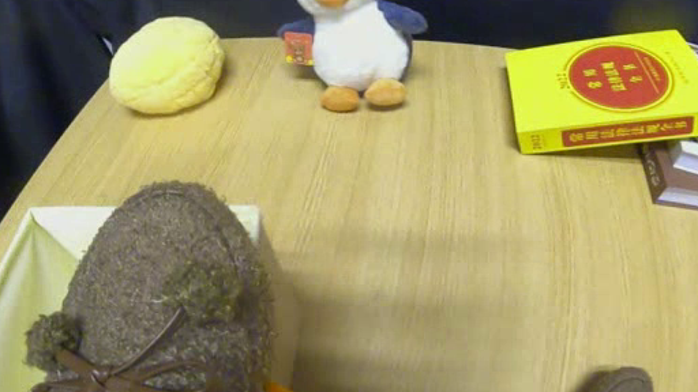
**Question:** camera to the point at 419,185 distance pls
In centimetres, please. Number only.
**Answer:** 47.5

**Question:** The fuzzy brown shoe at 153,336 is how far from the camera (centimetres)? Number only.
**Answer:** 10.7

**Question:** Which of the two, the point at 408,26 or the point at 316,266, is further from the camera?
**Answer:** point at 408,26

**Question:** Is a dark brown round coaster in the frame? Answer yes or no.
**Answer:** no

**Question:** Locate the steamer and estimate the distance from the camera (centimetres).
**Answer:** steamer not found

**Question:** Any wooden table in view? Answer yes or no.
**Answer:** yes

